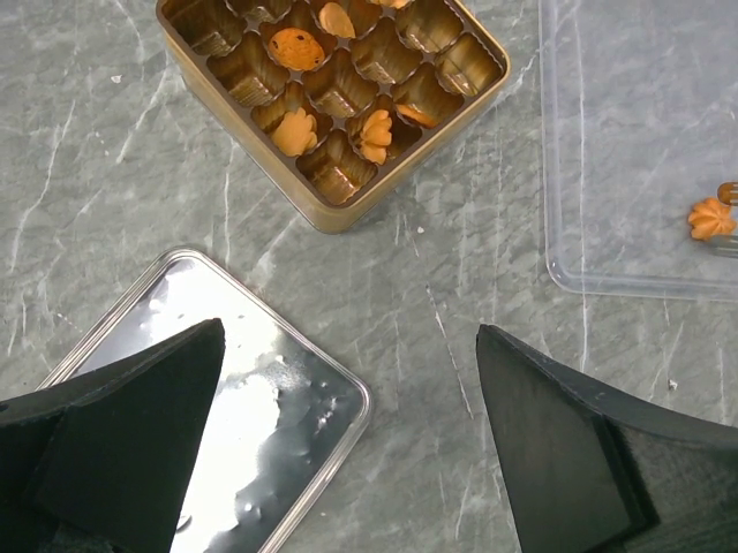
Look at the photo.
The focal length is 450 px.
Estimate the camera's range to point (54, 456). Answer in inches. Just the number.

2.8

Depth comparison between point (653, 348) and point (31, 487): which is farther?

point (653, 348)

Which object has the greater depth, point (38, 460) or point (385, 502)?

point (385, 502)

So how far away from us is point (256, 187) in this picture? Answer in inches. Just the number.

13.4

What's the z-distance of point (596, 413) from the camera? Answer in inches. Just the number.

3.0

